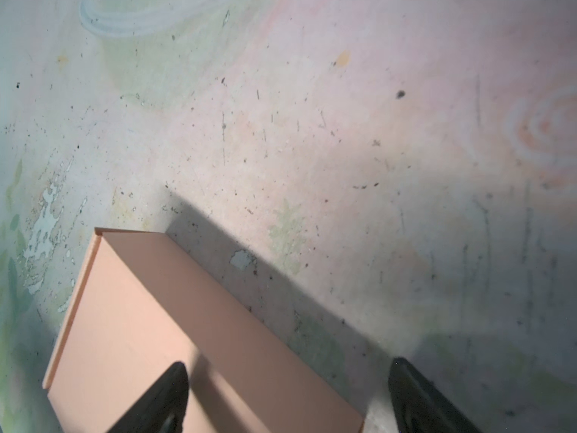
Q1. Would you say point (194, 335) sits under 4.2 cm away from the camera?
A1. No.

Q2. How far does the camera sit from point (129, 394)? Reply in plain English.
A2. In camera coordinates, point (129, 394) has a depth of 11.0 cm.

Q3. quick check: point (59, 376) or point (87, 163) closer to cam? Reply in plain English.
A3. Point (59, 376) and point (87, 163) differ in depth, and the closer of them is point (59, 376).

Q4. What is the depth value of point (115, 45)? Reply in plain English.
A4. From where the picture was taken, point (115, 45) is about 21.7 cm away.

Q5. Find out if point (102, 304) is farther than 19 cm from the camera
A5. No.

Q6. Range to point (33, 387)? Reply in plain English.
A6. The image puts point (33, 387) at a depth of 24.4 cm.

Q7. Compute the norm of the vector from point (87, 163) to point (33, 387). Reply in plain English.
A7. The straight-line distance between point (87, 163) and point (33, 387) is 21.5 cm.

